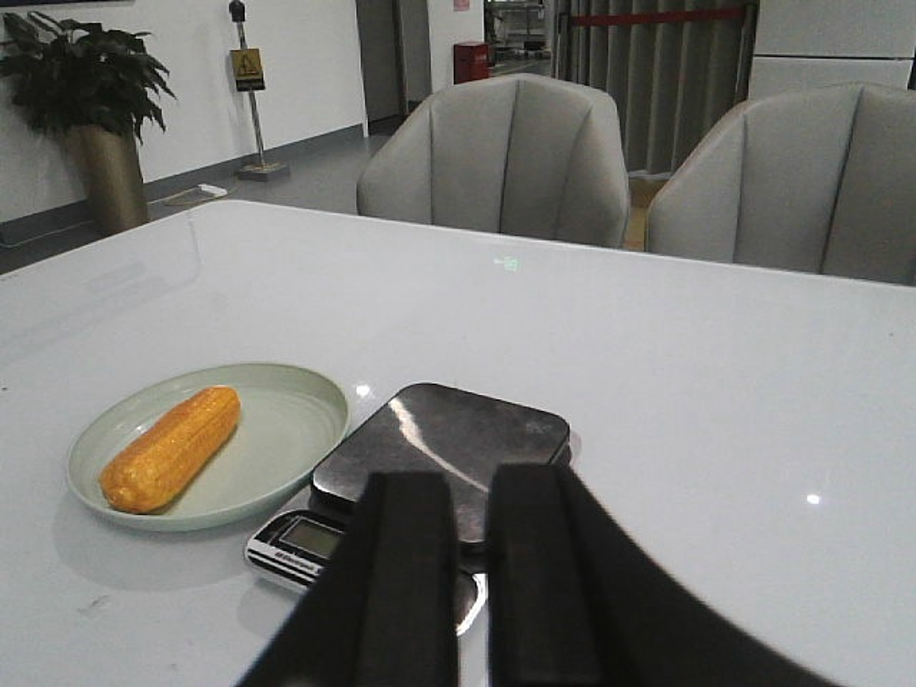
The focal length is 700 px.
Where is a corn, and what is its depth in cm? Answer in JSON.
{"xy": [171, 447], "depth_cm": 47.7}
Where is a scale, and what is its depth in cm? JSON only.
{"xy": [444, 437], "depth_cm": 47.8}
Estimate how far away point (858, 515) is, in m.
0.45
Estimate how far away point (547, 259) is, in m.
0.89
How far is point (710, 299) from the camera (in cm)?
75.9
